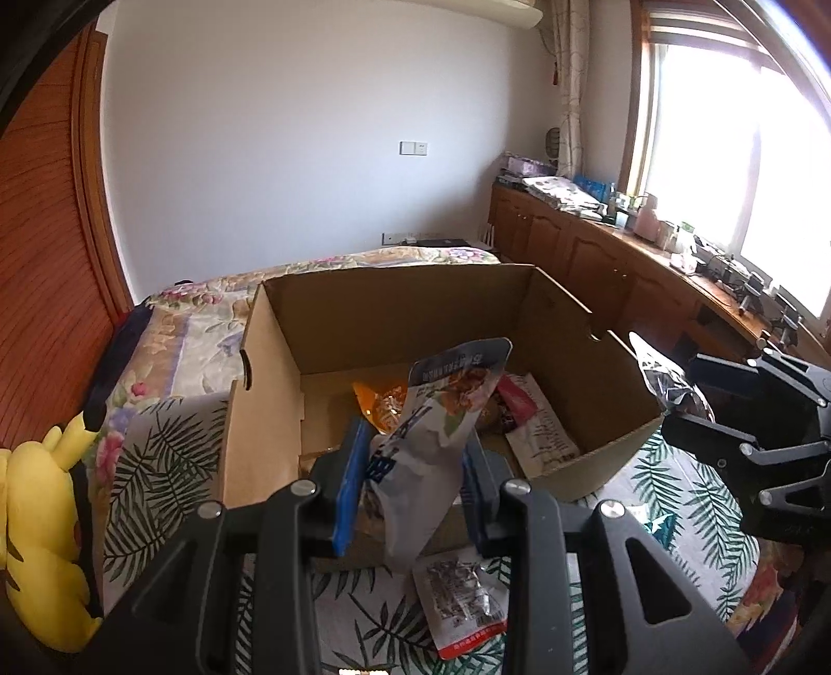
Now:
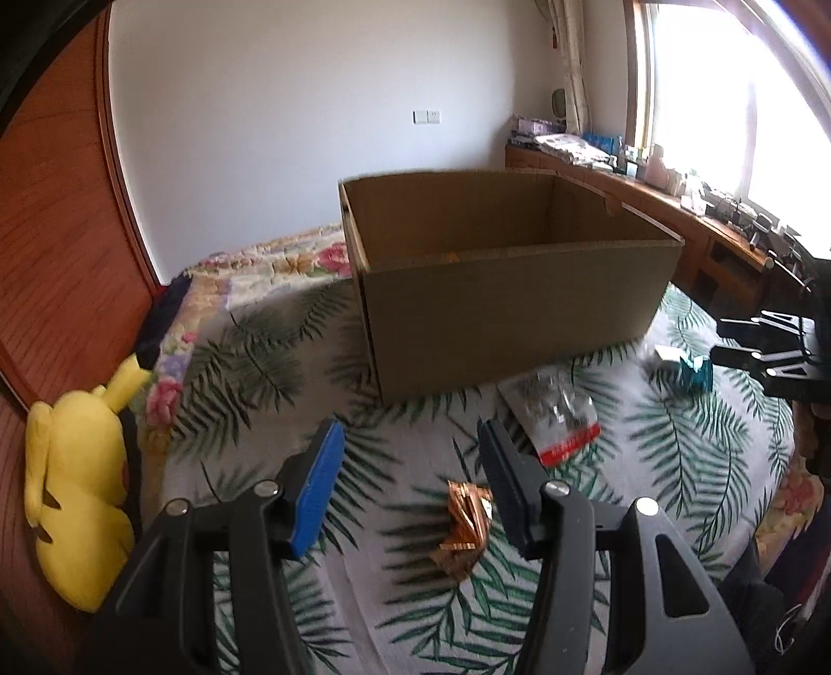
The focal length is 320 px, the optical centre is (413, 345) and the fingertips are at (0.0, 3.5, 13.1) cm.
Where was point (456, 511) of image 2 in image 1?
out of view
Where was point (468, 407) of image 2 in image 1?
[375, 588]
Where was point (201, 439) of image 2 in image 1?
[129, 562]
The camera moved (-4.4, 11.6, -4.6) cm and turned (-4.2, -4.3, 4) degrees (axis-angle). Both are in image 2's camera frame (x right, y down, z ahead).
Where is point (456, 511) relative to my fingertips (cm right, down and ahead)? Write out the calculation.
Same point in image 1: out of view, so can't triangulate
Depth by eye ~ 16.4 cm
Right of the camera ~ 2.5 cm
Down from the camera ~ 9.5 cm
Offset = (right, down, depth) - fingertips = (2.5, 9.5, 16.4) - (0.0, 3.5, 13.1) = (2.5, 6.0, 3.3) cm
Is that point where the fingertips would close? no
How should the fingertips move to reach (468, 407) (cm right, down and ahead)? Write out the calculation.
Same point in image 1: (375, 588)
Lens distortion: too large to triangulate
Depth by eye ~ 24.2 cm
Right of the camera ~ 4.3 cm
Down from the camera ~ 4.8 cm
Offset = (right, down, depth) - fingertips = (4.3, 4.8, 24.2) - (0.0, 3.5, 13.1) = (4.3, 1.3, 11.1) cm
Is that point where the fingertips would close? no
